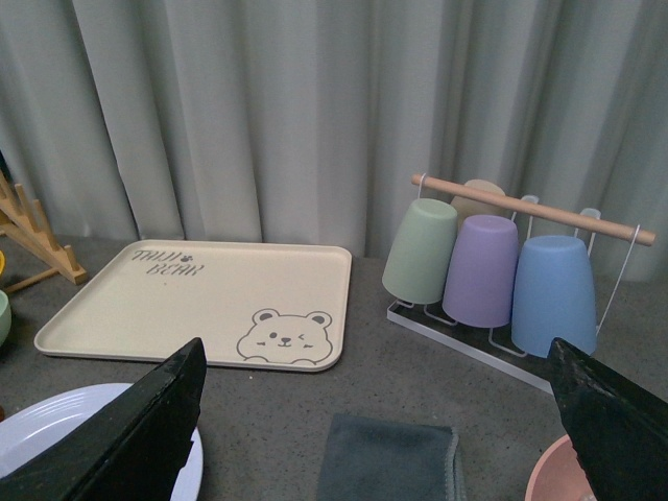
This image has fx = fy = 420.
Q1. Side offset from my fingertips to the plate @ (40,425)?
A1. Left 28.9 cm

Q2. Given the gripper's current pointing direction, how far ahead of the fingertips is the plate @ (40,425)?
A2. 18.1 cm

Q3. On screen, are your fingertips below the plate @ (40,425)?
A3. No

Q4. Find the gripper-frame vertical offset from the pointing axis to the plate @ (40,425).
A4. Down 26.6 cm

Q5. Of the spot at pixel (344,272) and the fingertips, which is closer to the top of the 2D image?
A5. The spot at pixel (344,272)

